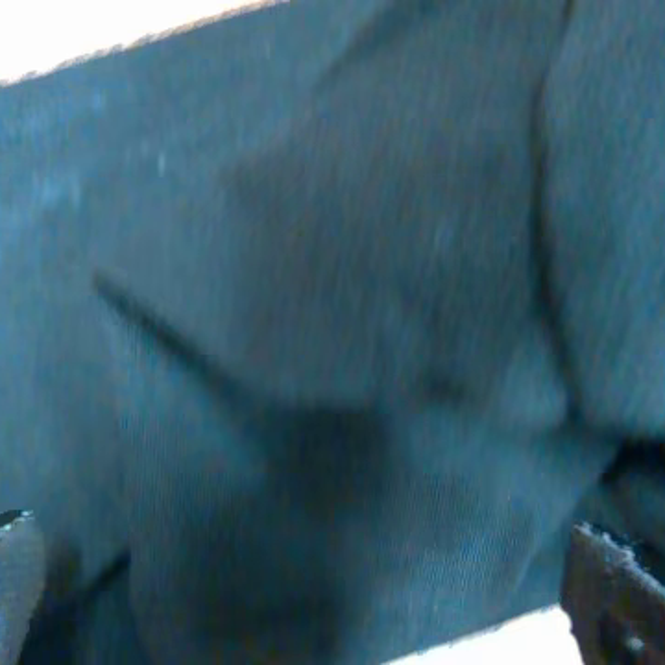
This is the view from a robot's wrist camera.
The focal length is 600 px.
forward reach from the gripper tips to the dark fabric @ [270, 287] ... 72 millimetres
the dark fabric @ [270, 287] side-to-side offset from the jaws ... 9 millimetres to the left
